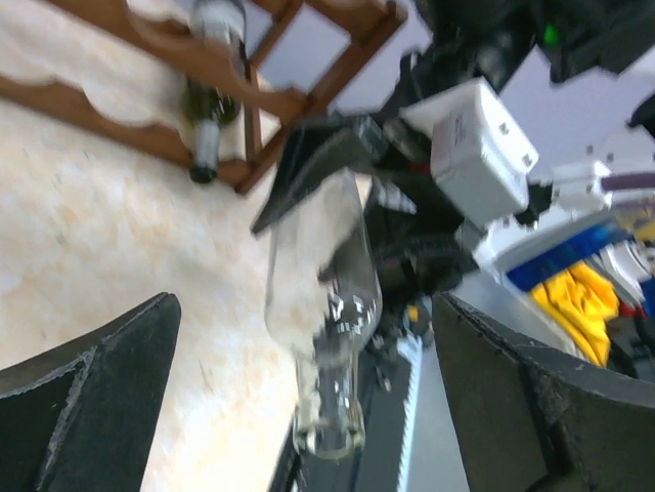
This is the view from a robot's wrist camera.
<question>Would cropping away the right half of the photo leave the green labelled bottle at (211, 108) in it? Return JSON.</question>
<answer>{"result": "yes"}</answer>
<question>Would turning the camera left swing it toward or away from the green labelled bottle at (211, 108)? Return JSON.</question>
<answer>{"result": "toward"}</answer>
